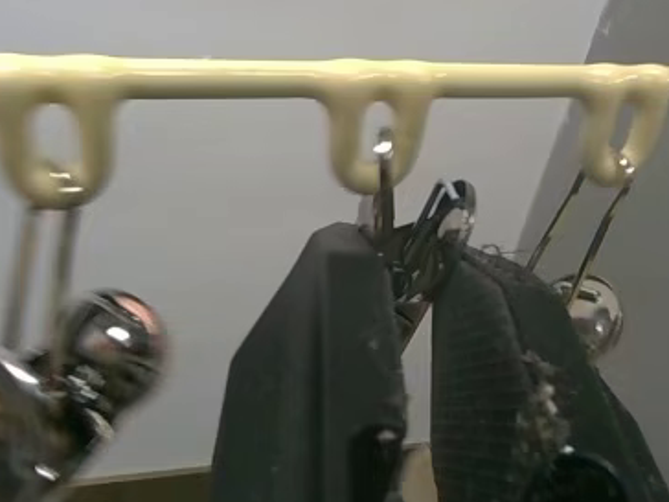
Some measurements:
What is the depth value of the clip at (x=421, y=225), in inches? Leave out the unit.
4.3
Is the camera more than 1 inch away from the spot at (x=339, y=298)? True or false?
True.
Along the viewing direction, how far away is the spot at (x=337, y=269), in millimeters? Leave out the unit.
80
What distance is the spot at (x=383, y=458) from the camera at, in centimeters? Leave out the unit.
6.4
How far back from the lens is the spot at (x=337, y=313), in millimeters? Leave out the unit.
73
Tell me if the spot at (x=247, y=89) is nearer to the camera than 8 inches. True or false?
True.
